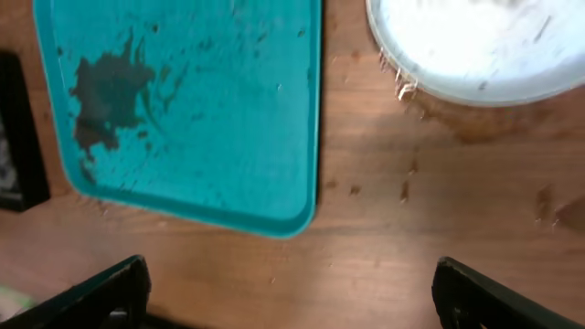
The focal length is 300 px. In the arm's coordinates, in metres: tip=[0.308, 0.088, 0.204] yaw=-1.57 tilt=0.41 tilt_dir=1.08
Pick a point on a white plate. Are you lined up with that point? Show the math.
White plate: pixel (490, 53)
Going straight down, the gripper lands at: (369, 152)
Gap right in the picture ≈ 0.085 m
Gap up in the picture ≈ 0.086 m
Picture right, in the arm's axes = (cos(yaw), sin(yaw)) = (cos(-1.57), sin(-1.57)) = (0.001, -1.000)
Picture up, in the arm's axes = (-sin(yaw), cos(yaw)) = (1.000, 0.001)
Move = gap right · picture right + gap up · picture up = 0.085 · (0.001, -1.000) + 0.086 · (1.000, 0.001) = (0.086, -0.085) m
Goal = tip + move = (0.308, 0.088) + (0.086, -0.085) = (0.394, 0.003) m
Distance to move = √(0.086² + (-0.085)²) = 0.121 m
Lined up (within 0.02 m)? 0.121 ≥ 0.02, so no
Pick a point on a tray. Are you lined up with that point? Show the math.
Tray: pixel (184, 77)
Going straight down, the gripper lands at: (369, 152)
Gap right in the picture ≈ -0.214 m
Gap up in the picture ≈ 0.071 m
Picture right, in the arm's axes = (cos(yaw), sin(yaw)) = (cos(-1.57), sin(-1.57)) = (0.001, -1.000)
Picture up, in the arm's axes = (-sin(yaw), cos(yaw)) = (1.000, 0.001)
Move = gap right · picture right + gap up · picture up = -0.214 · (0.001, -1.000) + 0.071 · (1.000, 0.001) = (0.071, 0.214) m
Goal = tip + move = (0.308, 0.088) + (0.071, 0.214) = (0.379, 0.302) m
Distance to move = √(0.071² + 0.214²) = 0.225 m
Lined up (within 0.02 m)? 0.225 ≥ 0.02, so no
